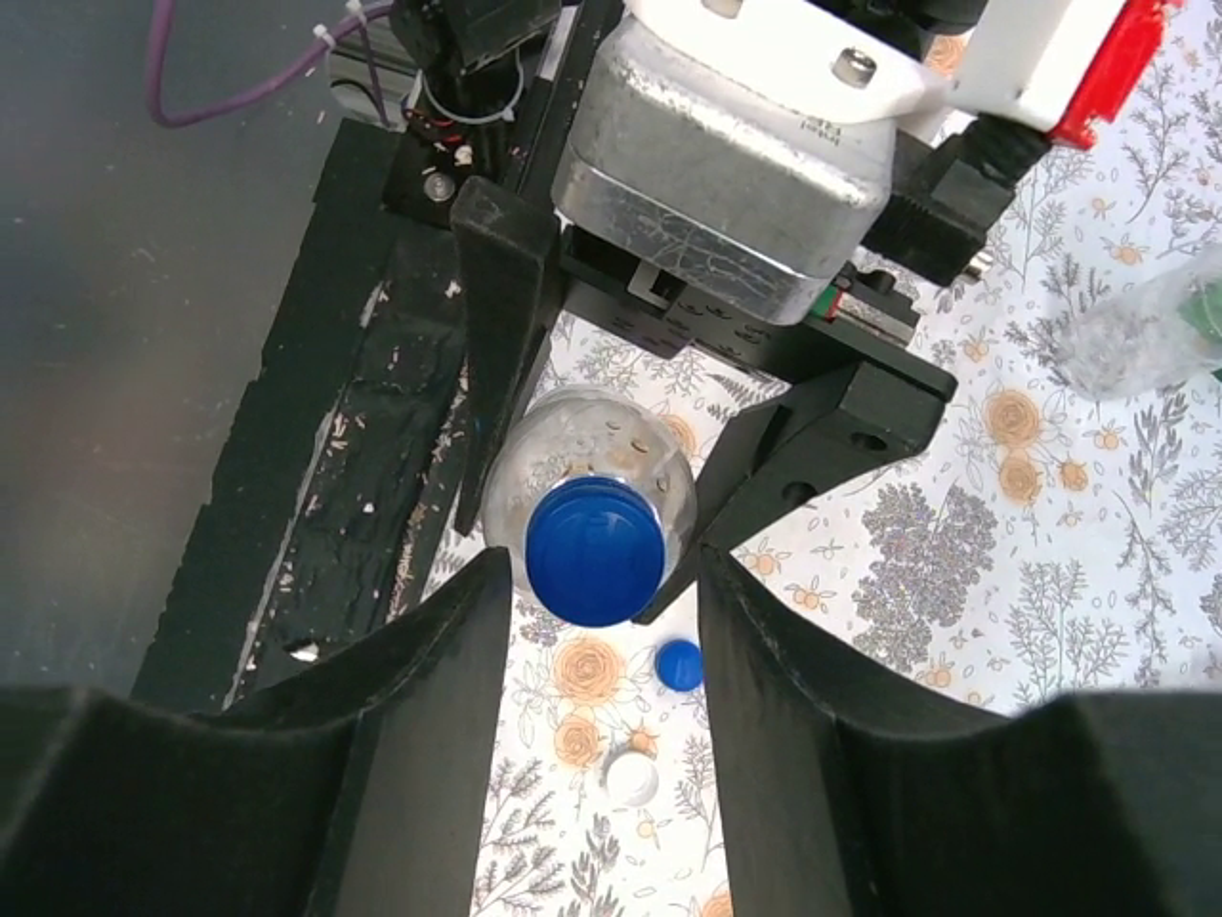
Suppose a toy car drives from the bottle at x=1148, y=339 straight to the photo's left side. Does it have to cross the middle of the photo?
Yes
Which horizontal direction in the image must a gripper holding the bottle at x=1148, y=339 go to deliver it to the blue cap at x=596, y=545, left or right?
Left
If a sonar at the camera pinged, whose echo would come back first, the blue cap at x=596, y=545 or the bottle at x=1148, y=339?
The blue cap
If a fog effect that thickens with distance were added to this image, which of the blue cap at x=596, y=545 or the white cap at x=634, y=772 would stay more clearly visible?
The blue cap
